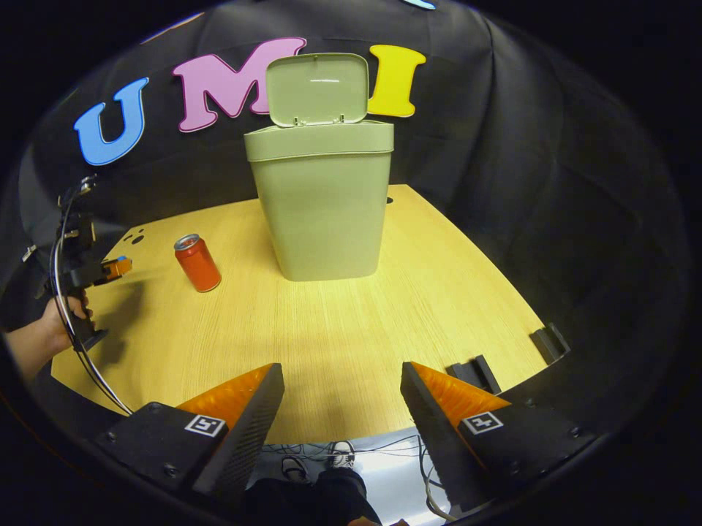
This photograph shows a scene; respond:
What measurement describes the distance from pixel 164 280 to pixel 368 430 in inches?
20.68

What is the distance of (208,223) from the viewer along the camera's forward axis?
0.602 m

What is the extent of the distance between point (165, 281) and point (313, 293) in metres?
0.357

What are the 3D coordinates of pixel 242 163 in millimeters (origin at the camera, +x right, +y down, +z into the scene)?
(-311, -334, 575)

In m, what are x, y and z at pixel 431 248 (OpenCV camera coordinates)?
(0.171, -0.035, 0.476)

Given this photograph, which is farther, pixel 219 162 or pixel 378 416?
pixel 219 162

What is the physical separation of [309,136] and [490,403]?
12.54 inches

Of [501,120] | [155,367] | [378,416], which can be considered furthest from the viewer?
[501,120]

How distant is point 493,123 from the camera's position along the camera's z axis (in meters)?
0.508

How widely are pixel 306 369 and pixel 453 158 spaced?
797 mm

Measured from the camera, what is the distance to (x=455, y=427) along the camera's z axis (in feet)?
0.221

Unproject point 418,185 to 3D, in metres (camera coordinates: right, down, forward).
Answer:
(0.238, -0.306, 0.758)

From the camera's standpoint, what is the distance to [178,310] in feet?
1.139

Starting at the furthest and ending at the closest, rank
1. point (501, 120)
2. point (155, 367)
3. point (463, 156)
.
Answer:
point (463, 156) > point (501, 120) > point (155, 367)

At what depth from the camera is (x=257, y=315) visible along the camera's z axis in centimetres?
34.8

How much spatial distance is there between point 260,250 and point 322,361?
323 millimetres

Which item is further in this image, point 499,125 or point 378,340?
point 499,125

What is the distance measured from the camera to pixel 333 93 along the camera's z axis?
1.083 feet

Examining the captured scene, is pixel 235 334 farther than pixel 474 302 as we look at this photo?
No

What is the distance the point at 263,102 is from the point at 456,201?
745 millimetres

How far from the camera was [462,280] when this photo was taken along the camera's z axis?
0.402m

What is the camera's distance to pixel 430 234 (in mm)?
520

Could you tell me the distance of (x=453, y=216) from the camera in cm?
83.7
